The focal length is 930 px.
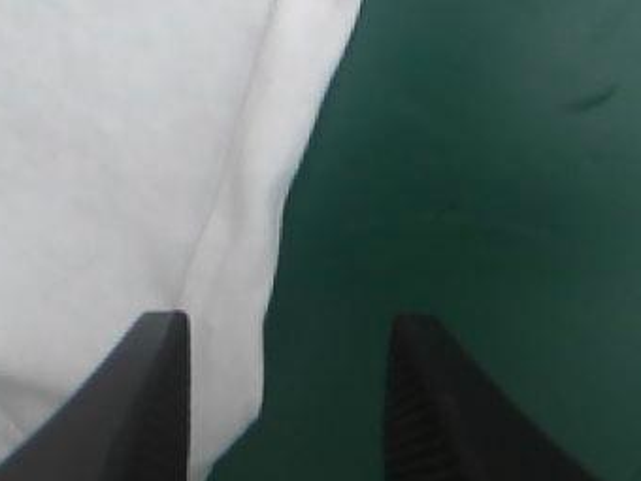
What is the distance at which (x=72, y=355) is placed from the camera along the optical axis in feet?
0.600

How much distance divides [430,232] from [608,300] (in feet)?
0.109

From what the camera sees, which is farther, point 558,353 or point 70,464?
point 558,353

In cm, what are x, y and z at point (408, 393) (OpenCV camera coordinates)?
(1.0, 1.7, 10.8)

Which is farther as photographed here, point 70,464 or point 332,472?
point 332,472

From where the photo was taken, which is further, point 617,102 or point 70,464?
point 617,102

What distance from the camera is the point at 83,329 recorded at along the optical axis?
0.182 meters

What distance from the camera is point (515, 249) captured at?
0.172 metres

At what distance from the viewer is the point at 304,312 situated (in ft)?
0.588

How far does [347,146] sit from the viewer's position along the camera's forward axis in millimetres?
170

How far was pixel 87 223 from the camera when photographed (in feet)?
0.581

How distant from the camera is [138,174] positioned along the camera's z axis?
17.4 centimetres

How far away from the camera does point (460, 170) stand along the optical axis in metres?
0.170

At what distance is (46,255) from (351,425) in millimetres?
67

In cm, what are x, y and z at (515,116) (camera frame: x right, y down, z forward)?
(3.5, -2.2, 16.6)

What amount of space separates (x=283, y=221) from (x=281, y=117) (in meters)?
0.020

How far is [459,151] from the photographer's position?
16.9cm

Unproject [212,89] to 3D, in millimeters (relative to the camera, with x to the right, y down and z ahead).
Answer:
(-20, -27, 168)

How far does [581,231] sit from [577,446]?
4.0 centimetres

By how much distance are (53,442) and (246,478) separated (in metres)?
0.106
